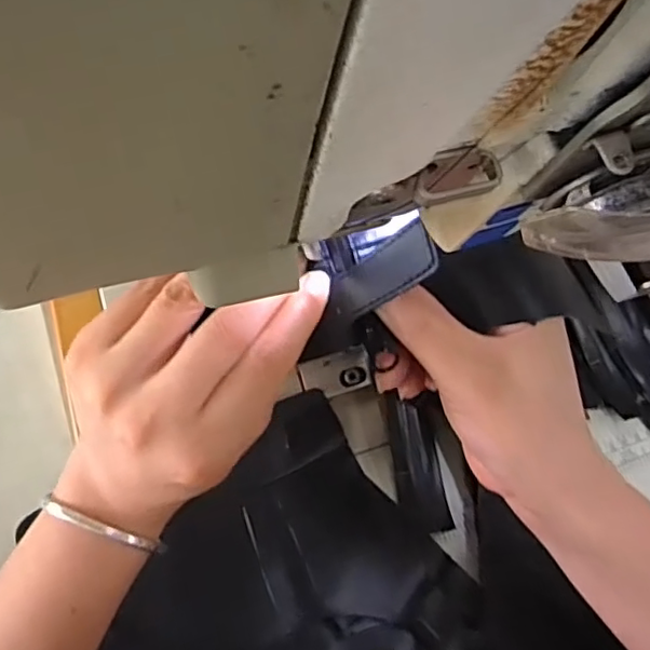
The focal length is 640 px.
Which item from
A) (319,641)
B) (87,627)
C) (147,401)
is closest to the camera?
(147,401)

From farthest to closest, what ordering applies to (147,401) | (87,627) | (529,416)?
1. (87,627)
2. (529,416)
3. (147,401)

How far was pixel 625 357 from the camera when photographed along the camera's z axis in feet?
1.490

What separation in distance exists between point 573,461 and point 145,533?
182mm

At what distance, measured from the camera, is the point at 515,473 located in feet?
0.857

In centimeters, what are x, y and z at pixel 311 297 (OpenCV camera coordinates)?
(-0.6, -1.2, 25.2)

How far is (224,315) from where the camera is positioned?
23.1 cm

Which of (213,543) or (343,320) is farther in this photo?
(213,543)

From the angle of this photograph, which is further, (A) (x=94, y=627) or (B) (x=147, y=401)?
(A) (x=94, y=627)

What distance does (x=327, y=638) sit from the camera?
381mm

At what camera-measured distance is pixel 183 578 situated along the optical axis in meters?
0.383

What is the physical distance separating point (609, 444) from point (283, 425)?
22.3 cm

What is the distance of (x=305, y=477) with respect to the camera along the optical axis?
405mm

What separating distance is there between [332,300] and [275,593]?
20.5 centimetres

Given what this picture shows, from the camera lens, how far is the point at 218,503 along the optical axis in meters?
0.394

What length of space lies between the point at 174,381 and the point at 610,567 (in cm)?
19.4

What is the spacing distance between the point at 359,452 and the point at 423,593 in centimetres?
8.8

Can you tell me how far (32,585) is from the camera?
27.5 cm

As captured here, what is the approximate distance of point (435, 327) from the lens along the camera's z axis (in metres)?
0.251

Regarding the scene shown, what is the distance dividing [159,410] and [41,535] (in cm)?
10.5

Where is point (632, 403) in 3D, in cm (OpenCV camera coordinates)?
(20.7, 5.0, 45.3)

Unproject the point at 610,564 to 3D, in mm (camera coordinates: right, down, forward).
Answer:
(115, 95, 280)
